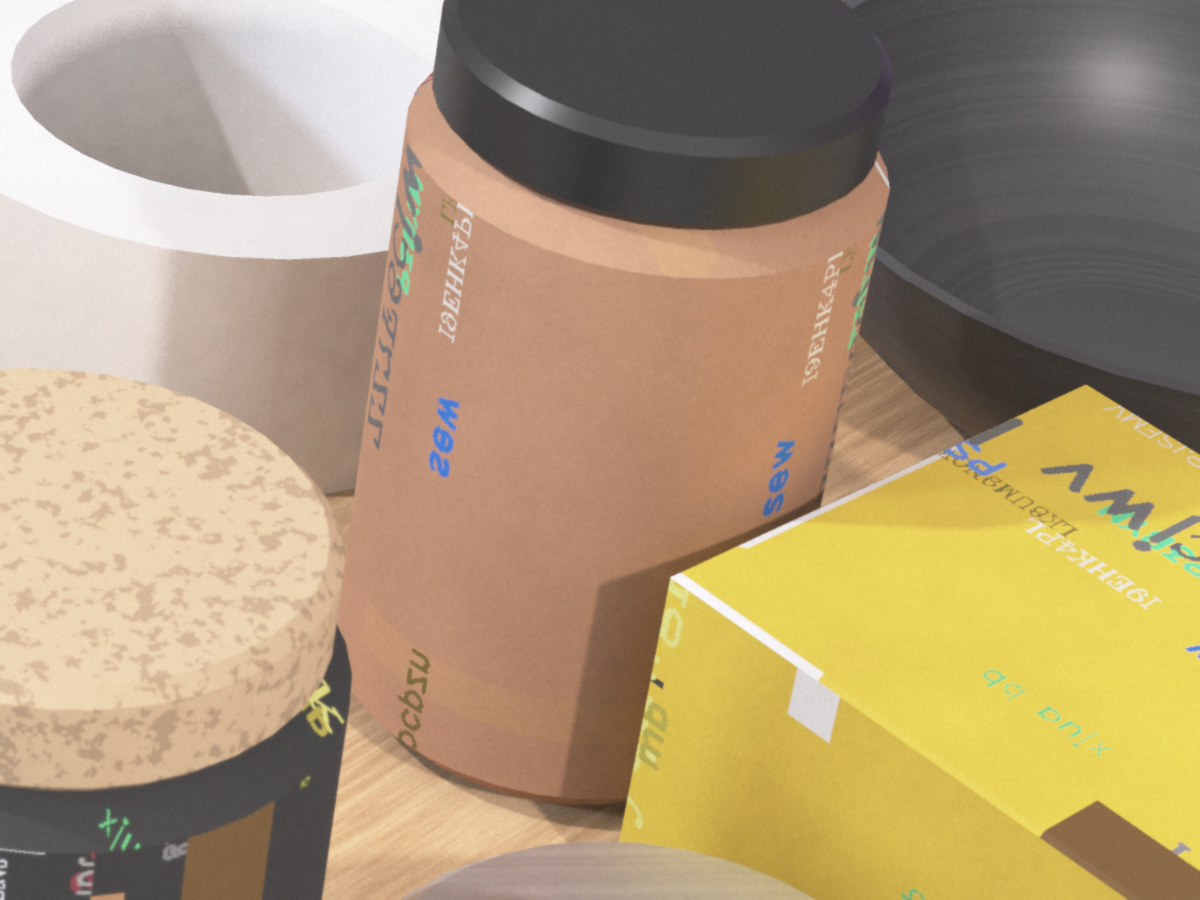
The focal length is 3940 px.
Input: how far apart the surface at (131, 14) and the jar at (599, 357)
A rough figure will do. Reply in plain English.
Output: Just about 0.19 m.
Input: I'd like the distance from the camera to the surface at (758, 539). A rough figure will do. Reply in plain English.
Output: Somewhere near 0.58 m.
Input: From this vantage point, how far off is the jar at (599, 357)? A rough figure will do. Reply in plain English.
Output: I'd say 0.56 m.
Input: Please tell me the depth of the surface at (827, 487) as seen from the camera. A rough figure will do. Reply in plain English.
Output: Depth: 0.70 m.
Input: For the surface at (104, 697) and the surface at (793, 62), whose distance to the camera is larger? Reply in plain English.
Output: The surface at (793, 62) is further.
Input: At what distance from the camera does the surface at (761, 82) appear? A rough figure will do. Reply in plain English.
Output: Roughly 0.56 m.
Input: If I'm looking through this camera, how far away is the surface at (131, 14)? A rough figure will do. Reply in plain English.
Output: Roughly 0.72 m.
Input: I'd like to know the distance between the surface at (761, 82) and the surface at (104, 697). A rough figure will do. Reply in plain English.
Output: Around 0.17 m.
